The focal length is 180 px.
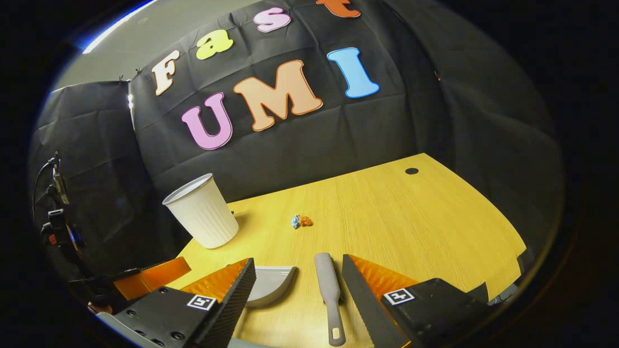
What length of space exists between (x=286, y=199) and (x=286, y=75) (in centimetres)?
70.4

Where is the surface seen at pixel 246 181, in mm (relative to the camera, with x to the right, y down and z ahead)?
(-357, 47, 971)

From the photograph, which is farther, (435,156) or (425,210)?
(435,156)

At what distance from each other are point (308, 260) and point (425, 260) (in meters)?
0.303

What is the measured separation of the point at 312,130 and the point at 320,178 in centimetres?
28.6

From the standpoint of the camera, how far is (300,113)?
0.836 meters

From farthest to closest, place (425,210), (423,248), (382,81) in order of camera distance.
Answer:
(382,81) > (425,210) > (423,248)

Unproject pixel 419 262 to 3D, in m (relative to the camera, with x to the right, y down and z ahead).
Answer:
(0.256, 0.222, 0.306)

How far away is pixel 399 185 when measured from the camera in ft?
2.117

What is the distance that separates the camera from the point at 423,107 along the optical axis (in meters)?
0.783

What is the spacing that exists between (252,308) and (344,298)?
220 mm

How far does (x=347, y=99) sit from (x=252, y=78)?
499 millimetres

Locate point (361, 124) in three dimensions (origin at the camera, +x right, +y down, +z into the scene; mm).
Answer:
(263, -280, 839)

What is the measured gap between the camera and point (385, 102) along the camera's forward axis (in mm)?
794

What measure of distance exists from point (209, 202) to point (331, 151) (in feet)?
2.047

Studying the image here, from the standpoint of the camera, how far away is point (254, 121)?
0.855m

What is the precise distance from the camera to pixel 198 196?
54.2cm

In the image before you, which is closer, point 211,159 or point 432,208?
point 432,208

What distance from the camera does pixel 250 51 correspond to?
0.716 m

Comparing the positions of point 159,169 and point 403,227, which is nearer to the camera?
point 403,227

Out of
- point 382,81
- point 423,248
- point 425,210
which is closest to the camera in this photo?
point 423,248

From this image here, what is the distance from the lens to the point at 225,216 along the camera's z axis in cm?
63.1

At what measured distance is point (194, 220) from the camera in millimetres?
533
